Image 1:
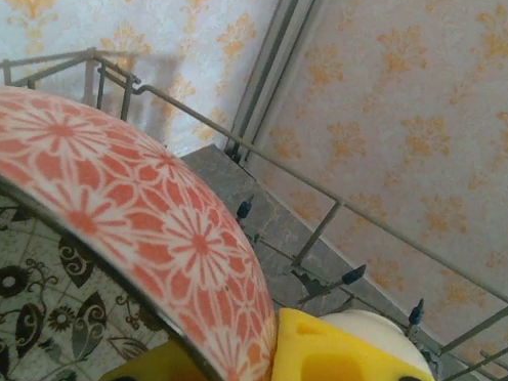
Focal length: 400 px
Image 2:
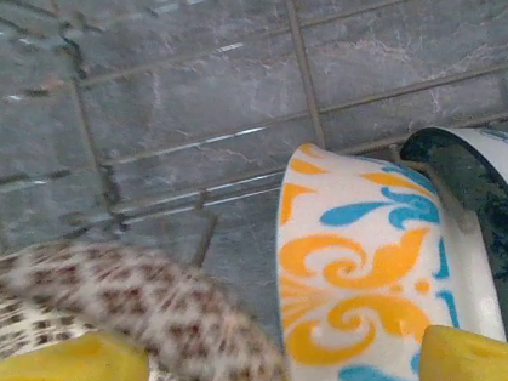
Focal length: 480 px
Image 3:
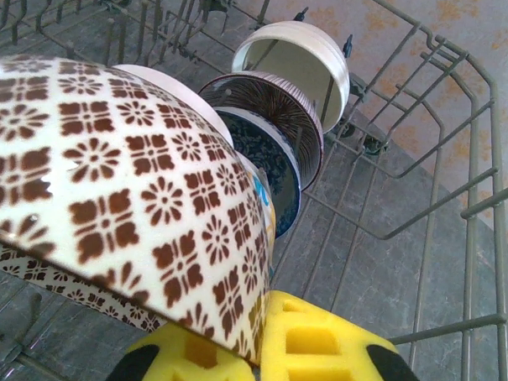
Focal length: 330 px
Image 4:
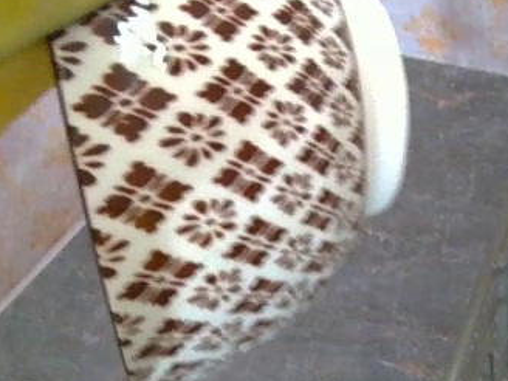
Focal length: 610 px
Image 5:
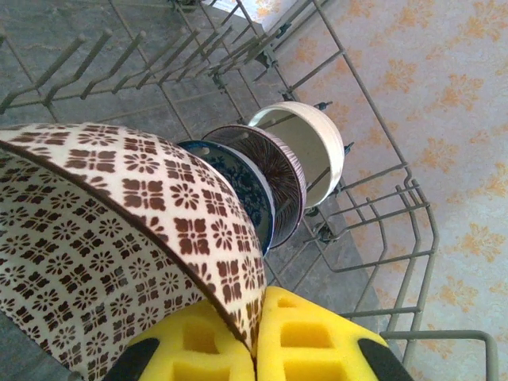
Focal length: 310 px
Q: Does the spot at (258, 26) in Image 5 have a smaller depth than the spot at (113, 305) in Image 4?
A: no
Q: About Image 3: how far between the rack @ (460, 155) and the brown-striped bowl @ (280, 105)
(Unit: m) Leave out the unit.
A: 0.369
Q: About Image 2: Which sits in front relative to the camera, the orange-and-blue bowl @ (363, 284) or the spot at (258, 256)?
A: orange-and-blue bowl @ (363, 284)
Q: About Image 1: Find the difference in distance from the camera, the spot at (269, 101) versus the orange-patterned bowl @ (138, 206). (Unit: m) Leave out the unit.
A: 0.451
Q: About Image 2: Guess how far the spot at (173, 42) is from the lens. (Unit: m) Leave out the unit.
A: 0.254
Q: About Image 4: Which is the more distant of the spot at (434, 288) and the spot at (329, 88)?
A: spot at (434, 288)
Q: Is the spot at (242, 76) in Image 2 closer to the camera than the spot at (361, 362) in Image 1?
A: no
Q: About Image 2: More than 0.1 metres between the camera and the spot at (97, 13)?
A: yes
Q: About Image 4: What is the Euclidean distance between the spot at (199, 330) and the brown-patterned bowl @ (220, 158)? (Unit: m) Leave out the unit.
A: 0.028
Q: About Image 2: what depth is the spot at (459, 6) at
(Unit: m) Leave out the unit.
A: 0.228
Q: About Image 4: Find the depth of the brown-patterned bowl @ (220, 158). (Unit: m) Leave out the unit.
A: 0.088
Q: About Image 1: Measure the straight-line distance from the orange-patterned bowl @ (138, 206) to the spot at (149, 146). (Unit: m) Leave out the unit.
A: 0.020
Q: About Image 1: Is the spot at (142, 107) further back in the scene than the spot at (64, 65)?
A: yes
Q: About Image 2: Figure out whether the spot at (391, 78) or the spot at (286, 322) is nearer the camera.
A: spot at (286, 322)
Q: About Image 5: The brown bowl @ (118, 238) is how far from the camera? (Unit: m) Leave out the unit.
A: 0.141
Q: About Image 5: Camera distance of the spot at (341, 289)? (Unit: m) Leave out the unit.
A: 0.449
